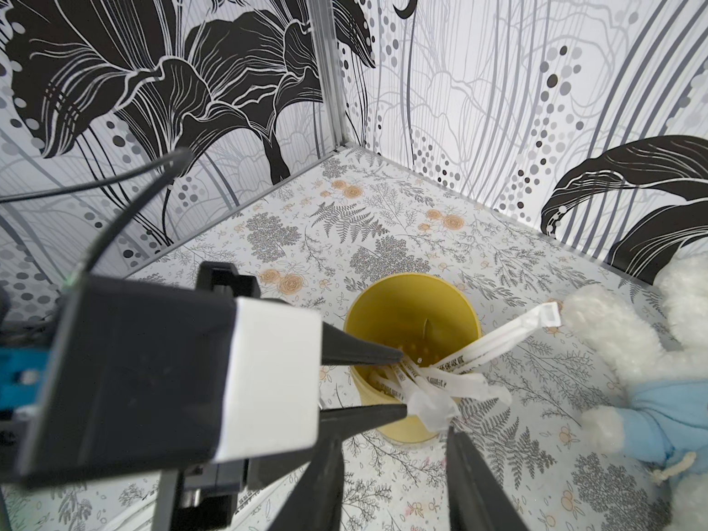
Tell me the sideways offset of the mustard-yellow cup located at (407, 304) relative to the end effector.
Answer:
1.0 cm to the right
How far away along the pointing direction is the mustard-yellow cup located at (407, 304) from the gripper fingertips?
A. 5.6 cm B. 10.8 cm C. 40.7 cm D. 20.9 cm
Answer:
D. 20.9 cm
